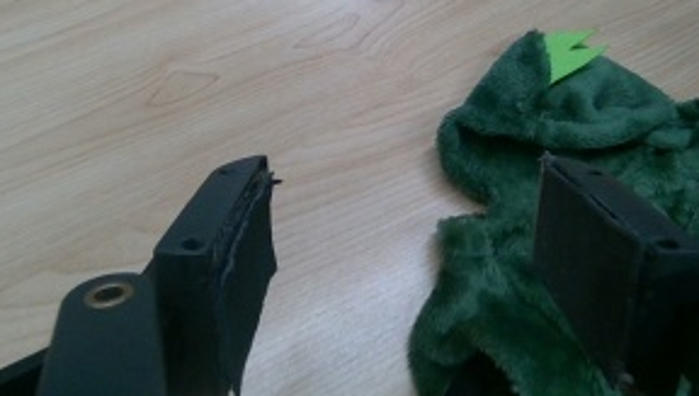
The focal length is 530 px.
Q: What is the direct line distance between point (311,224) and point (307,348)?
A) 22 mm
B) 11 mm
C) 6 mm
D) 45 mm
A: D) 45 mm
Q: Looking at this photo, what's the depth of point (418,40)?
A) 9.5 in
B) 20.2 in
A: A) 9.5 in
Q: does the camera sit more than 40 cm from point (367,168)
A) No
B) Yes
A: A) No
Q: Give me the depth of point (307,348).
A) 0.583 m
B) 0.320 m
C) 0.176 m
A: C) 0.176 m
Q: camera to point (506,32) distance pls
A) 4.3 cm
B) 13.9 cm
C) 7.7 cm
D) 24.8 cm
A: D) 24.8 cm
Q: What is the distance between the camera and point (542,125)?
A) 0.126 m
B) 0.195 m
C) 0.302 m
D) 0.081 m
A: B) 0.195 m
